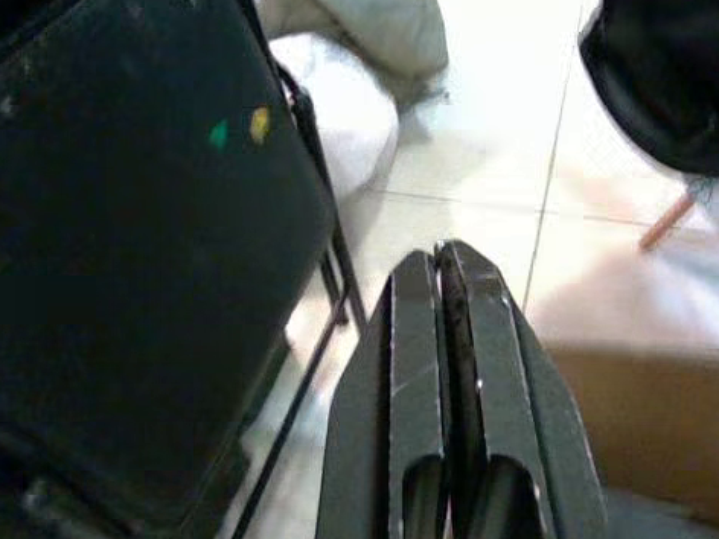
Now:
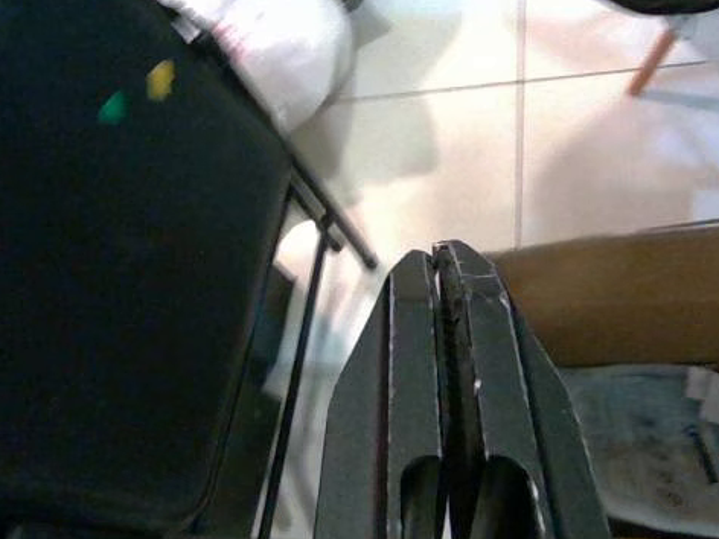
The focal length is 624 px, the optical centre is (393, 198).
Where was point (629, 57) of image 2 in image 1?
[645, 213]
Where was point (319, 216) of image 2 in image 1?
[339, 287]
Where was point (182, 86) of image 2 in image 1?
[273, 132]
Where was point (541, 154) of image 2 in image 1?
[549, 281]
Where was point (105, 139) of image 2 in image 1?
[205, 158]
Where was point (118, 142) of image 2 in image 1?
[213, 163]
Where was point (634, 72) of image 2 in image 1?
[648, 227]
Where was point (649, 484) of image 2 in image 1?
out of view
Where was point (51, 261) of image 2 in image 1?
[137, 246]
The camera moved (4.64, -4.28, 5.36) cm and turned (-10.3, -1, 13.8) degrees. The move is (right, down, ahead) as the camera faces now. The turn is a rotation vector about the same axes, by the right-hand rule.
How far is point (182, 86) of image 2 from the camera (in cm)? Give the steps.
Match in image 1: (273, 132)
Lens distortion: small
Without the rotation = (273, 132) rotated by (10.3, 1, -13.8) degrees = (254, 47)
Parallax in x = 254 - 182 = 72 px
Pixels from centre = 254 - 393 = -139 px
Depth = (focal length * move right - pixels from centre * move ahead) / parallax = (624 * 4.64 - (-139) * 5.36) / 72 = (2895.36 - (-745.04)) / 72 = 3640.4 / 72 = 50.6 cm
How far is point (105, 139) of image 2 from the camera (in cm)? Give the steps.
Match in image 1: (205, 158)
Lens distortion: small
Without the rotation = (205, 158) rotated by (10.3, 1, -13.8) degrees = (195, 91)
Parallax in x = 195 - 105 = 90 px
Pixels from centre = 195 - 393 = -198 px
Depth = (focal length * move right - pixels from centre * move ahead) / parallax = (624 * 4.64 - (-198) * 5.36) / 90 = (2895.36 - (-1061.28)) / 90 = 3956.64 / 90 = 44.0 cm
